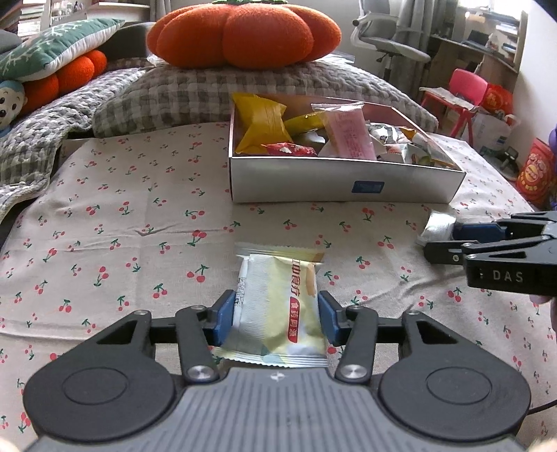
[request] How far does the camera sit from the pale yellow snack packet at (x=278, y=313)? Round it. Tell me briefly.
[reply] I'd estimate 0.14 m.
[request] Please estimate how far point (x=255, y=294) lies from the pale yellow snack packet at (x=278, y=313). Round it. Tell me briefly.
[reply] My estimate is 0.02 m.
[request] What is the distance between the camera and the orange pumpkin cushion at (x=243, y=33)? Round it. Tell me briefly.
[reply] Depth: 0.29 m.
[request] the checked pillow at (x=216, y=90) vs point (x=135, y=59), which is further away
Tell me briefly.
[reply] Point (x=135, y=59) sits farther back.
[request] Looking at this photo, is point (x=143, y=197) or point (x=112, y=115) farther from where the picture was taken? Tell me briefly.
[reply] Point (x=112, y=115) lies farther out.
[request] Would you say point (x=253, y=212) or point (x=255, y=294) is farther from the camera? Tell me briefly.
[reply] Point (x=253, y=212) is farther.
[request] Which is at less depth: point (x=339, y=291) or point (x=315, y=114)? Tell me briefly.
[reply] Point (x=339, y=291) is in front.
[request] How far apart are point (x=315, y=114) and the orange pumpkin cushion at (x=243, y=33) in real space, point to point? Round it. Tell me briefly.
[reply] About 0.18 m.
